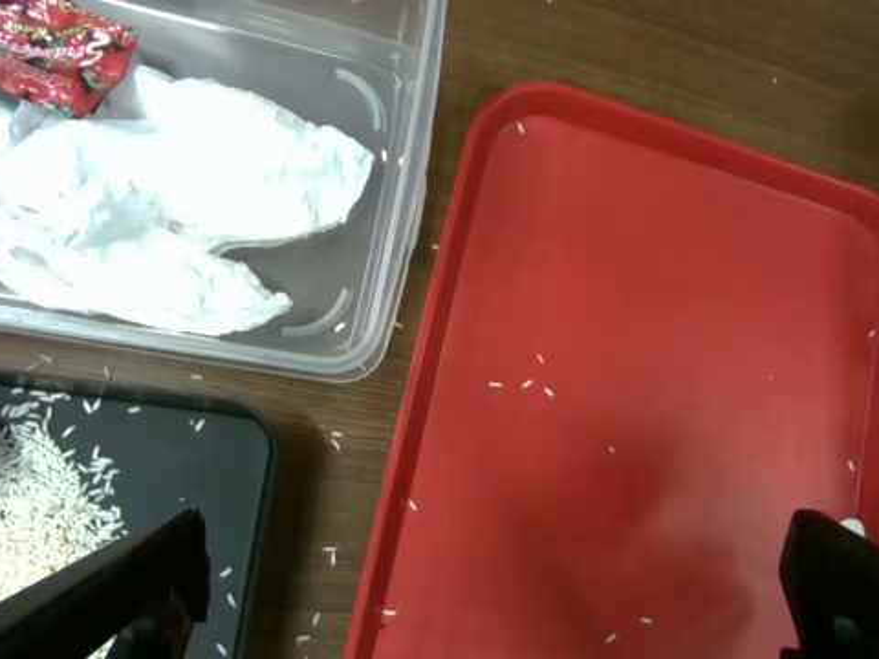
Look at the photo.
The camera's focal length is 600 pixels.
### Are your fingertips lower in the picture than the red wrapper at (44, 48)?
yes

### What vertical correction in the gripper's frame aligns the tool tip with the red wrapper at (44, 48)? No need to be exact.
up: 70 millimeters

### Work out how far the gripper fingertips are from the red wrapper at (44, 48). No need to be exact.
324 millimeters

